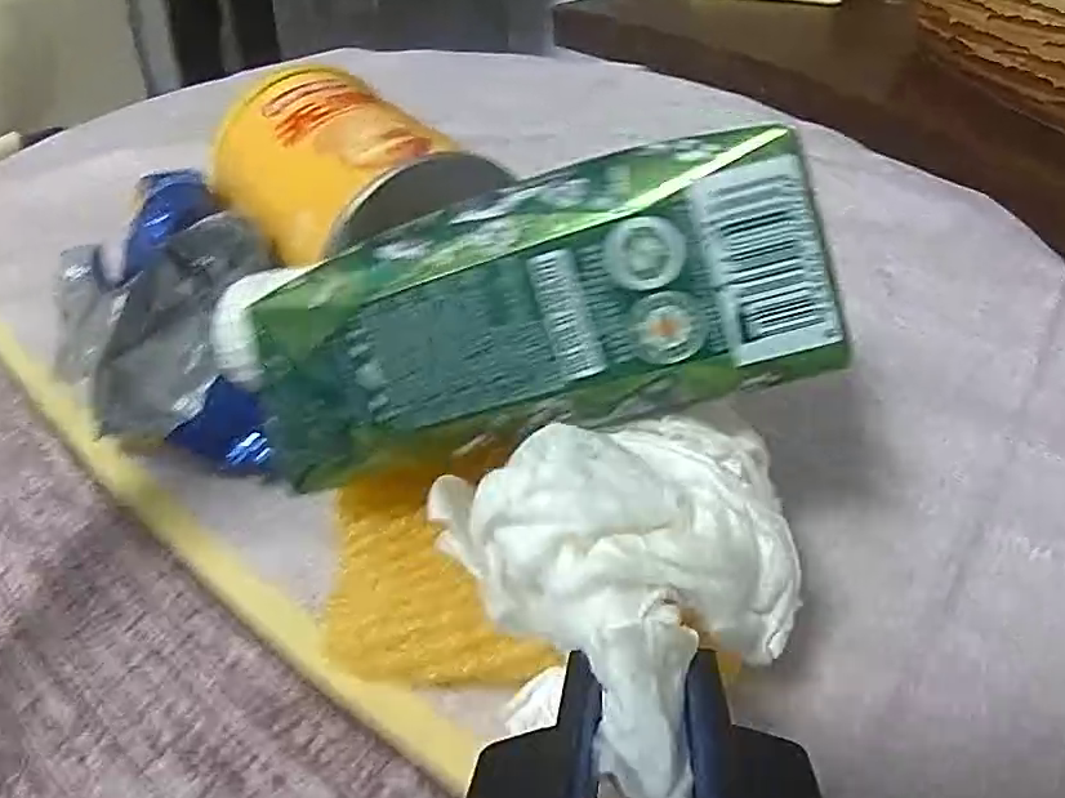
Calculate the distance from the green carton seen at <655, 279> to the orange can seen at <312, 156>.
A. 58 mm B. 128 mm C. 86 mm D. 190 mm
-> B
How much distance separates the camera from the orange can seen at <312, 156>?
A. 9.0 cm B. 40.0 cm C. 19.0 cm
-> C
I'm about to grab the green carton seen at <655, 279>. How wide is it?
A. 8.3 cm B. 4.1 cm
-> B
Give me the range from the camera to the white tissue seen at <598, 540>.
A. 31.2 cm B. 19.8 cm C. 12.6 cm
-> C
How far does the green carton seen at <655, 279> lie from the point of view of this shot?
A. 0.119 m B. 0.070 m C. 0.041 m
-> A
